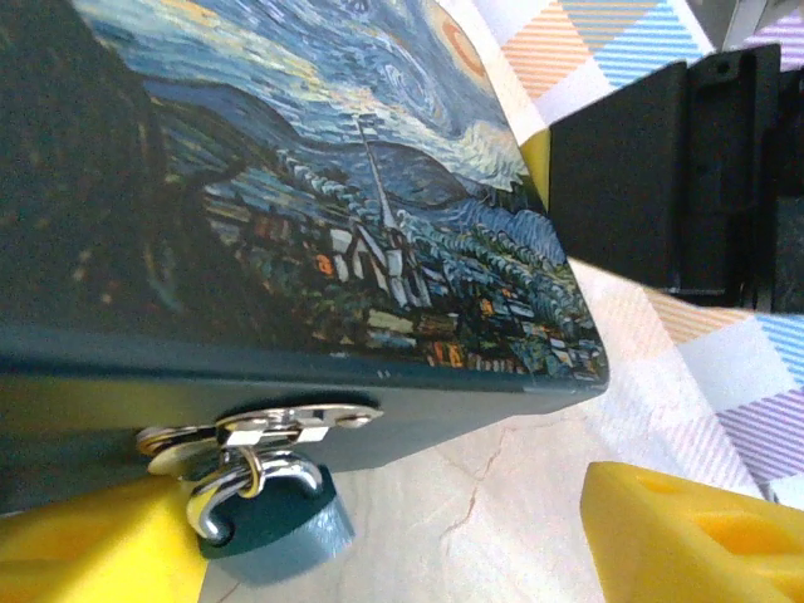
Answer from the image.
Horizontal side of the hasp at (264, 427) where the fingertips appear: right
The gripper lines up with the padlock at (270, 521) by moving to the left.
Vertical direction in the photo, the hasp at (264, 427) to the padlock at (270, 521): down.
